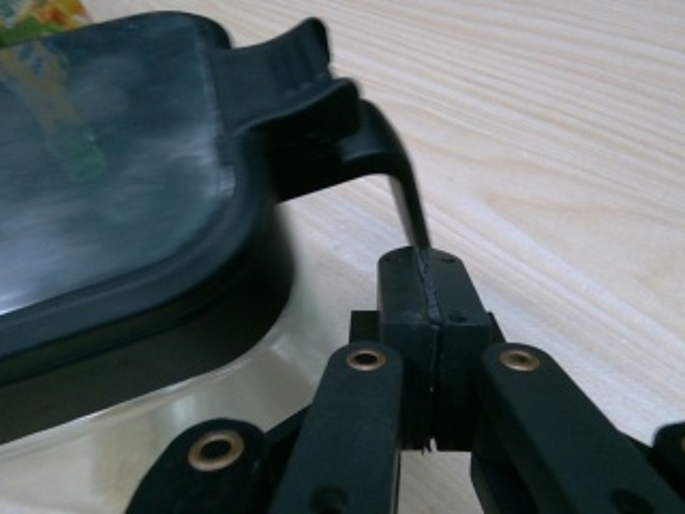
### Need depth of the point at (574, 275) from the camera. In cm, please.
14 centimeters.

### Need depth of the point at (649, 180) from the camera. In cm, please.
16 centimeters.

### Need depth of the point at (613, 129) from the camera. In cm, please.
18 centimeters.

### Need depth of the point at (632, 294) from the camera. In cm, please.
14 centimeters.

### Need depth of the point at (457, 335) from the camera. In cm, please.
8 centimeters.

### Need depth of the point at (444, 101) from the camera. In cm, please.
20 centimeters.

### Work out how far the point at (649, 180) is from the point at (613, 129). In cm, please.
3 centimeters.

